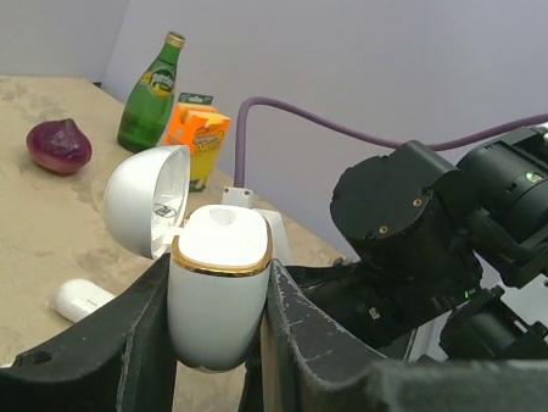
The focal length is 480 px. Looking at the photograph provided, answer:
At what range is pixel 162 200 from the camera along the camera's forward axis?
0.425 ft

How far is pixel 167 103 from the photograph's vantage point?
69.5 cm

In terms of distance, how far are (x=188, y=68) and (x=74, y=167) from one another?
0.370 meters

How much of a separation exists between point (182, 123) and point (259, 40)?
0.823 ft

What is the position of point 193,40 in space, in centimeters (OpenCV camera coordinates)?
(-14.7, -30.0, 84.7)

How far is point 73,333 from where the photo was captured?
85 mm

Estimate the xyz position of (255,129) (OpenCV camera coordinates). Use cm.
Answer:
(-3.4, -13.3, 82.7)

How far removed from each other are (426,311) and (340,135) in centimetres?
50.2

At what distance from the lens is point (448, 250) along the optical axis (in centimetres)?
27.4

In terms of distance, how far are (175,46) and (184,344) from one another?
0.625 meters

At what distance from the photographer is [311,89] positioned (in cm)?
77.3

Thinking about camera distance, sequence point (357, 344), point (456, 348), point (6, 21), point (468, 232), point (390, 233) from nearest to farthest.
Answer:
point (357, 344)
point (390, 233)
point (468, 232)
point (456, 348)
point (6, 21)

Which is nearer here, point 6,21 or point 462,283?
point 462,283

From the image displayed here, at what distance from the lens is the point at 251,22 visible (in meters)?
0.793

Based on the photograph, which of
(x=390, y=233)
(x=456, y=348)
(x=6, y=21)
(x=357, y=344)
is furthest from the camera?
(x=6, y=21)

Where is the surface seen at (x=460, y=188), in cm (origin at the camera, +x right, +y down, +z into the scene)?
(9.9, -1.0, 25.8)

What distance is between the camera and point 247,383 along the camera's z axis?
31.9 centimetres

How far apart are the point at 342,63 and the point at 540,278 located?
0.444 meters

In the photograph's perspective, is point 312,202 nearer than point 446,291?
No

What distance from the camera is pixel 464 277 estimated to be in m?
0.292

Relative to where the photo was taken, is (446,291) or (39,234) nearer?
(446,291)

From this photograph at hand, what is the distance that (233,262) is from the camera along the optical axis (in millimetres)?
111

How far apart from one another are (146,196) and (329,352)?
0.206ft
